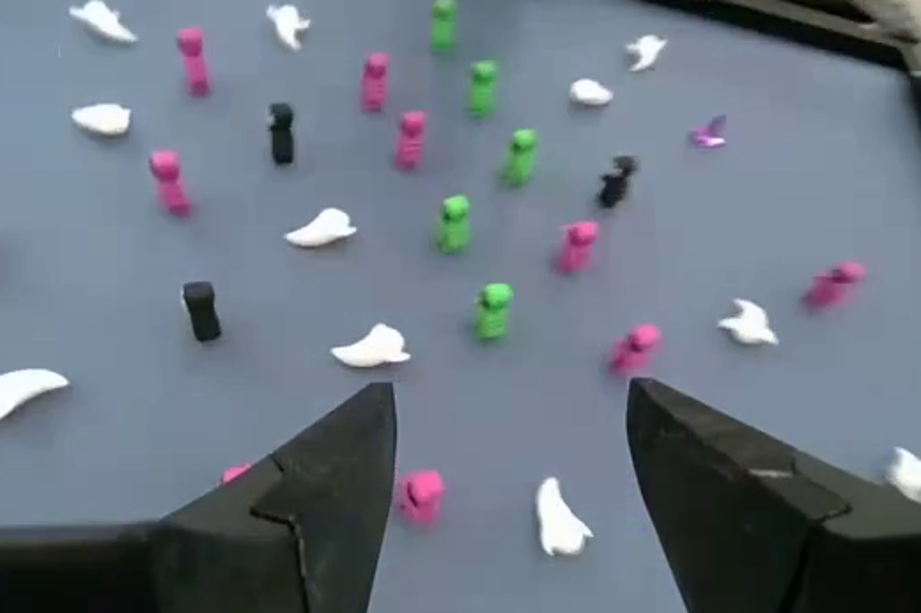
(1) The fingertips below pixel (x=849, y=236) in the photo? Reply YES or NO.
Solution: YES
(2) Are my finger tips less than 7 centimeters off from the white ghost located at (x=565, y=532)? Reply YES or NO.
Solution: NO
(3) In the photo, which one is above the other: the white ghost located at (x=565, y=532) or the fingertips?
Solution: the fingertips
